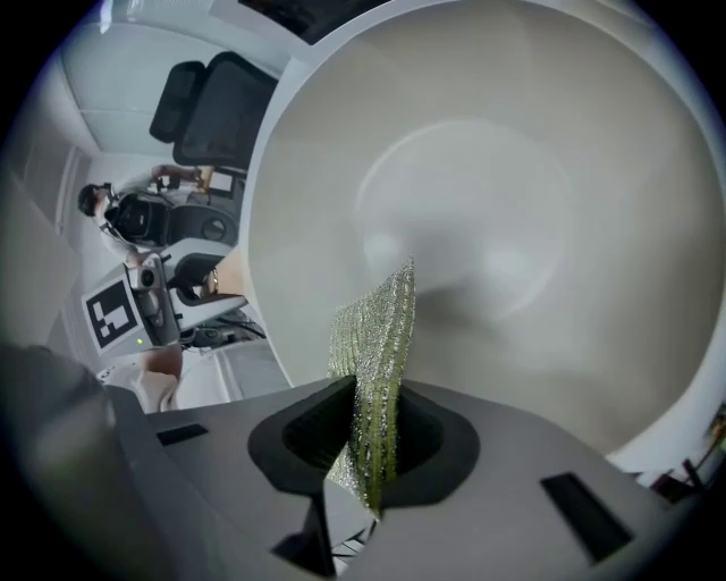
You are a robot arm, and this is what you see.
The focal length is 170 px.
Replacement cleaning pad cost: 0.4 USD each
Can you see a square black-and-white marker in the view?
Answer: Yes, on the left side.
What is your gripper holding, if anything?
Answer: A sparkly green scouring cloth
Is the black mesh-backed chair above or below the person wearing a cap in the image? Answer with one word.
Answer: Above
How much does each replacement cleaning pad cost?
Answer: 0.4 USD
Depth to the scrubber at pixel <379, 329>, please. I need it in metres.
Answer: 0.096 m
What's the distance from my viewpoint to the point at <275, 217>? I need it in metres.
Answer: 0.154 m
